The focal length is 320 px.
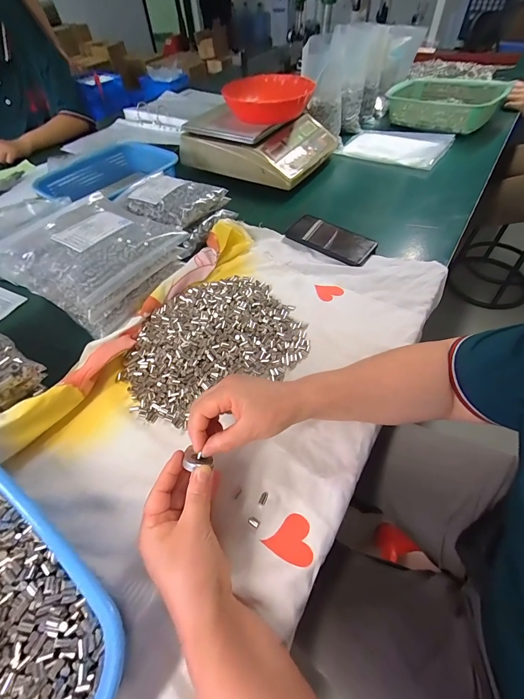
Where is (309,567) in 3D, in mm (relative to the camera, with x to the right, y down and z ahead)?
(44, 200, 291)

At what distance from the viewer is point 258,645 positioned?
0.239 m

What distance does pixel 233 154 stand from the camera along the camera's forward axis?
2.367 ft

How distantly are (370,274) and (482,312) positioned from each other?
4.062 ft

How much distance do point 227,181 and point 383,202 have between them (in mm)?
380

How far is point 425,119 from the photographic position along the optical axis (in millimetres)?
867

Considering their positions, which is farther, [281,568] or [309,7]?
[309,7]

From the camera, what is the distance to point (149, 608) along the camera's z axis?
279 millimetres

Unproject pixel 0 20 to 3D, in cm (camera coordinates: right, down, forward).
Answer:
(-73.0, -91.9, 88.6)

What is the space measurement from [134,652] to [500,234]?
1.894 m

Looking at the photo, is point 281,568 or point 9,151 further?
point 9,151

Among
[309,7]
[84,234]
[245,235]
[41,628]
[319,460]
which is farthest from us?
[309,7]

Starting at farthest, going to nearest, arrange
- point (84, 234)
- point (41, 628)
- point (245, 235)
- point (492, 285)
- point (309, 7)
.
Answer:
1. point (492, 285)
2. point (309, 7)
3. point (245, 235)
4. point (84, 234)
5. point (41, 628)

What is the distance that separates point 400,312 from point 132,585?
0.465 meters

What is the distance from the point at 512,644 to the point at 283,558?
0.177 meters

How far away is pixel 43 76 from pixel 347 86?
0.924 meters

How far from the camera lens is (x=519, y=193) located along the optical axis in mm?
1089

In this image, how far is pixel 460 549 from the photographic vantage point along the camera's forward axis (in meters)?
0.396

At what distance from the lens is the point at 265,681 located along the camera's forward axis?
0.223 m

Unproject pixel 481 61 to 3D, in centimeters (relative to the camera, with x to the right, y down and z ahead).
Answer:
(79.8, -104.8, 115.3)

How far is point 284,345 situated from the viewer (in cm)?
44.8

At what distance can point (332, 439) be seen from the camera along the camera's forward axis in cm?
36.6

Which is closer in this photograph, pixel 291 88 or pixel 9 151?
pixel 291 88
